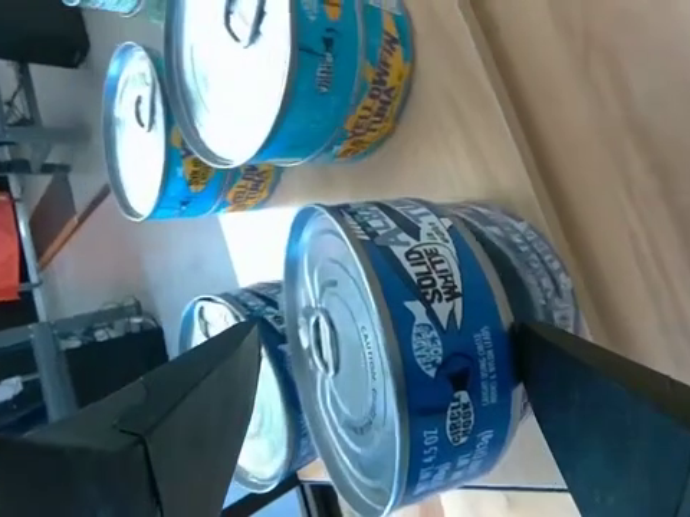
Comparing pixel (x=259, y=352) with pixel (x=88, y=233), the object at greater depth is pixel (x=88, y=233).
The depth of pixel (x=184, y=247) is 88.8 inches.
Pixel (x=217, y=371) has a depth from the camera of 3.1 inches.
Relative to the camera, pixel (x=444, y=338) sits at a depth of 4.1 inches.
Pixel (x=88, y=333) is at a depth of 99.6 inches.
